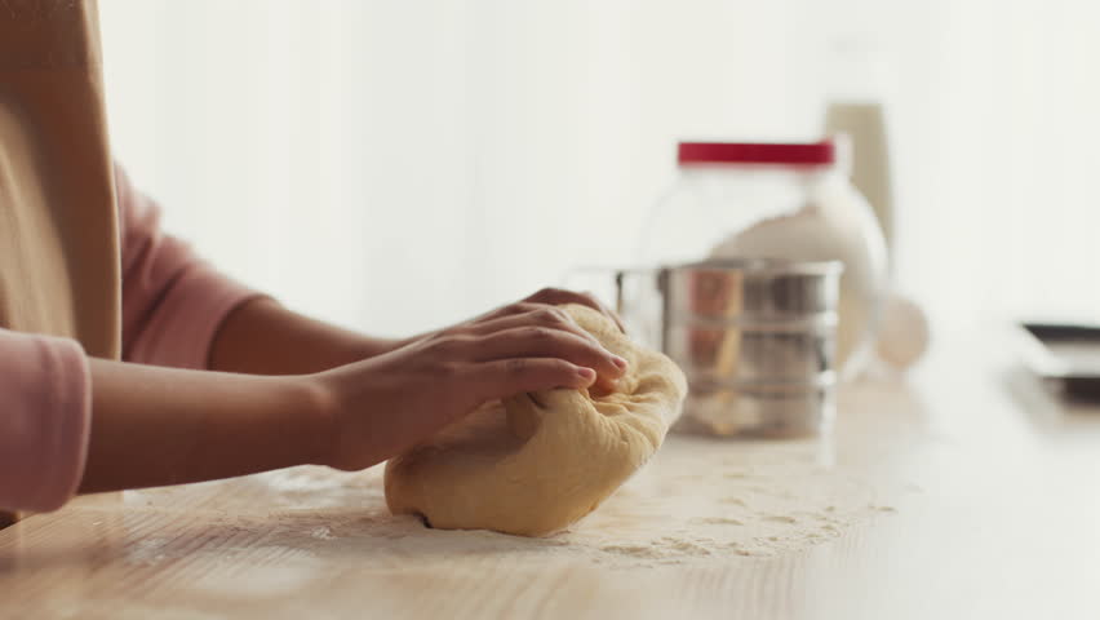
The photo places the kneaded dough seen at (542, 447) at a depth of ninety centimetres.
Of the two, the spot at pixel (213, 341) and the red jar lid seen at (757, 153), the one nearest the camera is the spot at pixel (213, 341).
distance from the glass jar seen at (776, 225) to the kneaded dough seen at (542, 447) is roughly forty-nine centimetres
